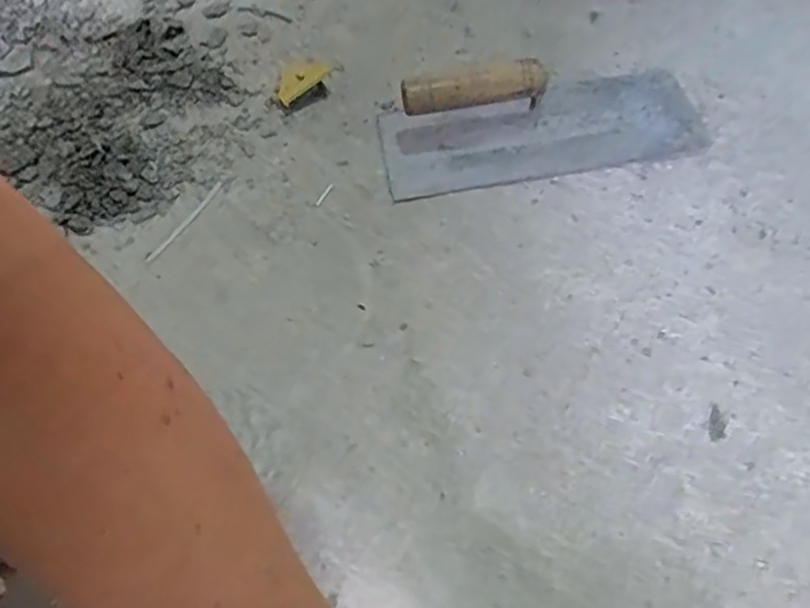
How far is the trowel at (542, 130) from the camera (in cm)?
58.7
